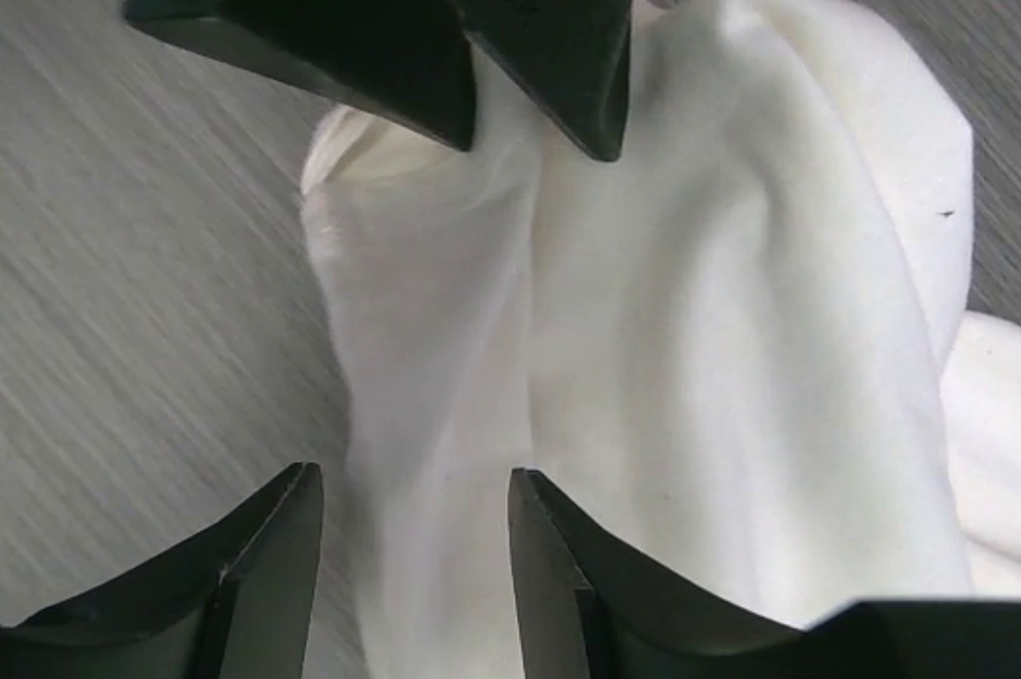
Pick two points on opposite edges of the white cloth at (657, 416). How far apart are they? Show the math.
True size ≈ 13.9 cm
Edges: (362, 516), (961, 314)
Size in the image = √((961 - 362)² + (516 - 314)²) = 632 px
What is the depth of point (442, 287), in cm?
17.7
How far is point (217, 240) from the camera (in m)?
0.20
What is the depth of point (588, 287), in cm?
16.3
